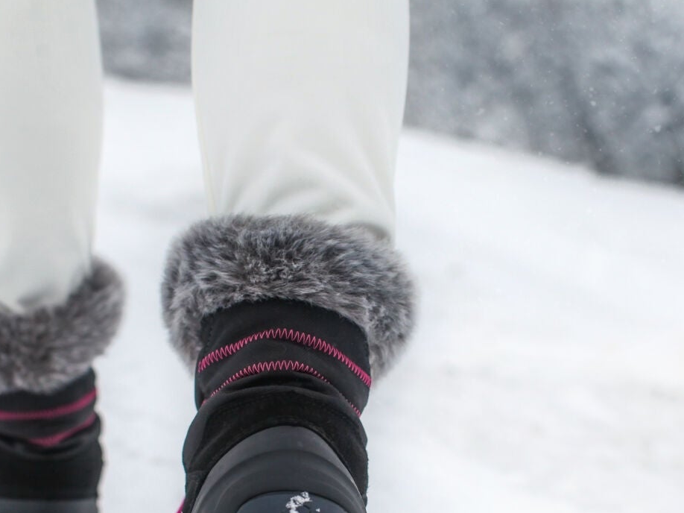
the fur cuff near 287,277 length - 0.13 metres.
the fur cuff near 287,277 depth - 0.75 metres.
